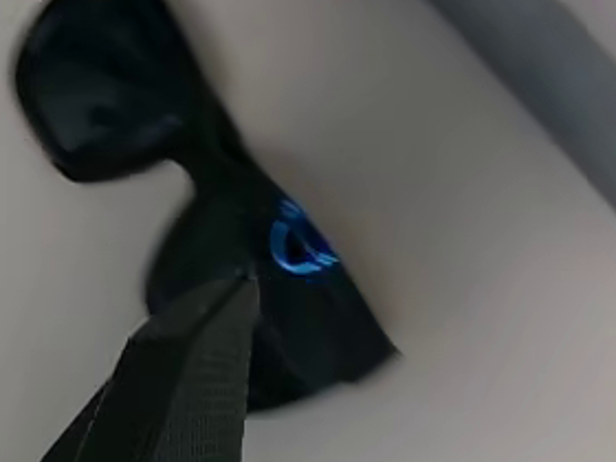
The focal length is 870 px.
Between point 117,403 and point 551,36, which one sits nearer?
point 117,403

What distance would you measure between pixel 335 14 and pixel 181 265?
0.093 m

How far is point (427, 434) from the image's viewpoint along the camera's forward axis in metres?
0.238

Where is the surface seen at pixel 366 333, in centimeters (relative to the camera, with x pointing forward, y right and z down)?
(22.6, 1.6, 2.7)

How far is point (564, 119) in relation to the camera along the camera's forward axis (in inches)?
9.79

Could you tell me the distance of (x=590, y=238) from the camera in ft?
0.831

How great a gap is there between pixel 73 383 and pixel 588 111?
0.160m

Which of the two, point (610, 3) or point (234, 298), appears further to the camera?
point (610, 3)

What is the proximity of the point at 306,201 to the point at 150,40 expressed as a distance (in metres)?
0.061

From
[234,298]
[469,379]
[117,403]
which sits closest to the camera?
[117,403]

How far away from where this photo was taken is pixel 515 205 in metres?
0.256

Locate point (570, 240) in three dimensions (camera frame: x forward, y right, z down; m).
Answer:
(0.253, 0.079, 0.003)

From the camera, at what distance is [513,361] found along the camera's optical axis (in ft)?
0.800

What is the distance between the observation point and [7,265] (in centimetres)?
24.9

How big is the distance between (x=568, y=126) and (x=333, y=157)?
0.070 metres

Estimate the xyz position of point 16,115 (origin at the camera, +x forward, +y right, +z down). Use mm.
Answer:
(259, -81, -33)

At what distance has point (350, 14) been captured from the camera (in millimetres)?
270

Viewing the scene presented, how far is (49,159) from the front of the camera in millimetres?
254

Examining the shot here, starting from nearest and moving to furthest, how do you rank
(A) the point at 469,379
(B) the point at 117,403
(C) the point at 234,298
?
(B) the point at 117,403
(C) the point at 234,298
(A) the point at 469,379

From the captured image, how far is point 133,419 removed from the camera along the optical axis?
92 millimetres

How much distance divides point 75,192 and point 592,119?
0.484 feet
